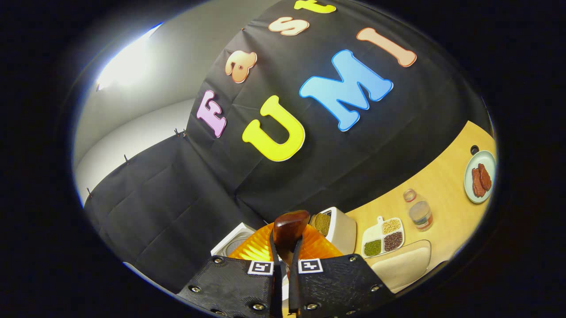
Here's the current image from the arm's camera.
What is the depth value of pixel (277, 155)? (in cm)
about 74.1 centimeters
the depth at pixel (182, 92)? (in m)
about 1.507 meters
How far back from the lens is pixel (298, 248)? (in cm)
about 8.6 centimeters
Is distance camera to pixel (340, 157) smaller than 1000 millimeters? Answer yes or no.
yes
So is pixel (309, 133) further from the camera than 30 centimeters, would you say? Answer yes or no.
yes
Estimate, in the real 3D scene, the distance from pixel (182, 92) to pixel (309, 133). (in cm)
about 217.5 centimeters
